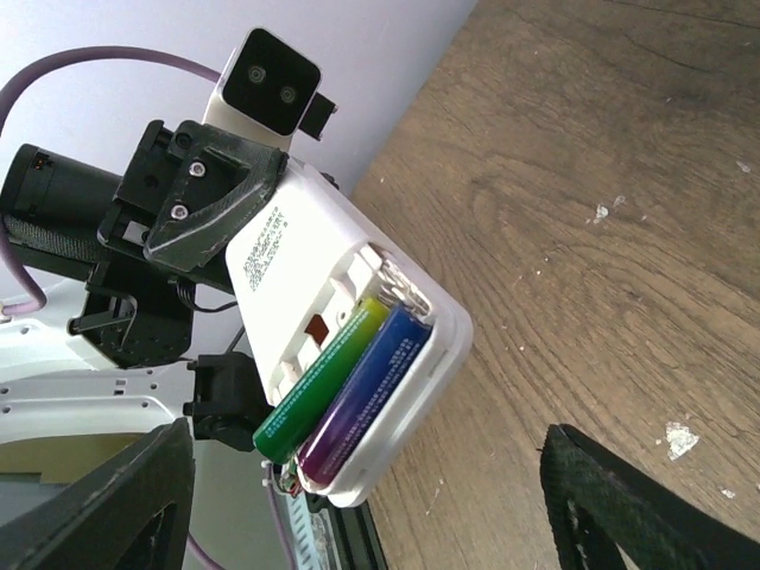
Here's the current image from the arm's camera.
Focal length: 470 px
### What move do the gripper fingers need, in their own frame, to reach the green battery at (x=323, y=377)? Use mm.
Move 14 mm to the left, 10 mm up and 12 mm forward.

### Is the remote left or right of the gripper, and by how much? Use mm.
Should be 25 mm to the left.

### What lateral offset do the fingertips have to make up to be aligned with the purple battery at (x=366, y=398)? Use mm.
For the purple battery at (x=366, y=398): 4 mm to the left.

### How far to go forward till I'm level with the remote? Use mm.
Estimated 51 mm.

